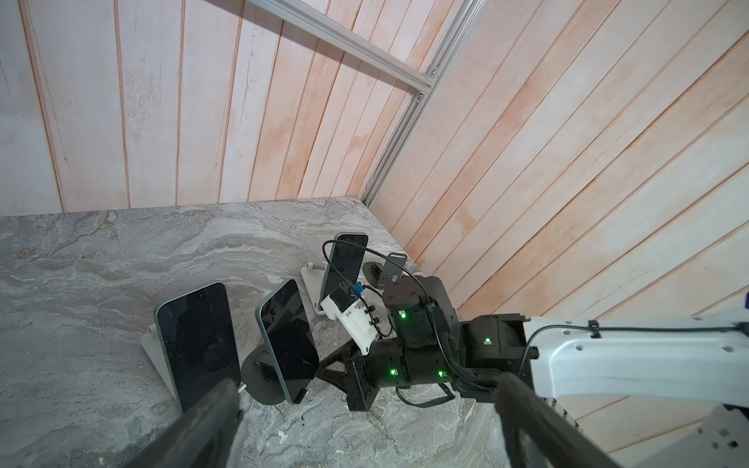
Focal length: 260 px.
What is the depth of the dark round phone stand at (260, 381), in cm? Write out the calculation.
Real size ≈ 7.4 cm
Opposite edges: (250, 353), (269, 404)
Size in the image = √((269 - 250)² + (404 - 353)²) = 54 px
Distance from the camera = focal length × real size / size in the image = 260 × 7.4 / 54 = 35.6 cm
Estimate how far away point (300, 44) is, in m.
0.478
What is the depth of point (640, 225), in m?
0.518
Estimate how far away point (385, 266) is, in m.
0.600
